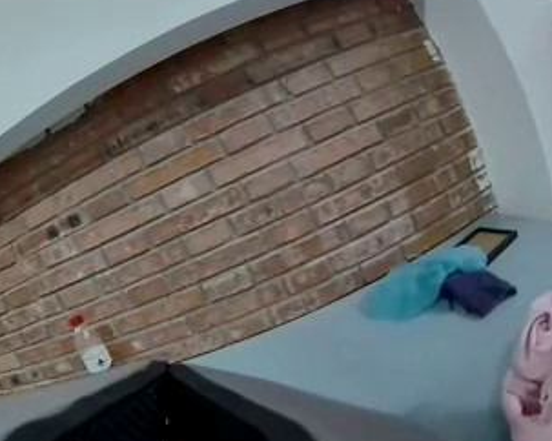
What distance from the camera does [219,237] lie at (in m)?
0.615

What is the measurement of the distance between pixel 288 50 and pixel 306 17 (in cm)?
11.0

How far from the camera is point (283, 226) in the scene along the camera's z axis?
0.648 m

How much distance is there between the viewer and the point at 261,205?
632mm

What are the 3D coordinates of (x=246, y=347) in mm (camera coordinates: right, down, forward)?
(-53, 295, 621)

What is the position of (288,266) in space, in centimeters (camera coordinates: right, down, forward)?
(3.1, 10.6, 65.8)

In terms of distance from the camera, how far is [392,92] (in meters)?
0.689

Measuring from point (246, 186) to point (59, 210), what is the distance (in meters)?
0.460

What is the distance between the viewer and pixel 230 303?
24.96 inches

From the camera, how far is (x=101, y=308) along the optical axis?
55.9 centimetres

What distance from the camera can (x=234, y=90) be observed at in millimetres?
598

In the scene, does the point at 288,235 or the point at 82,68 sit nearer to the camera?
the point at 82,68

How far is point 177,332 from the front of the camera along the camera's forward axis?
0.610m

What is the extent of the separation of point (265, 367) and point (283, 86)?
1.991 ft

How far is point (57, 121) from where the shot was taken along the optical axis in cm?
49.2

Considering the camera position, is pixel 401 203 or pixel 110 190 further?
pixel 401 203

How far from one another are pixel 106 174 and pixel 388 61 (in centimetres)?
75.4

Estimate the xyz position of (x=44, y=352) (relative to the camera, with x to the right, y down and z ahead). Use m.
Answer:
(-0.602, 0.383, 0.523)

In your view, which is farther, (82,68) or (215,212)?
(215,212)

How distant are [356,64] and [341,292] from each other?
54.3cm

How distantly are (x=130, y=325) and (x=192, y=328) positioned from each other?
0.515 ft
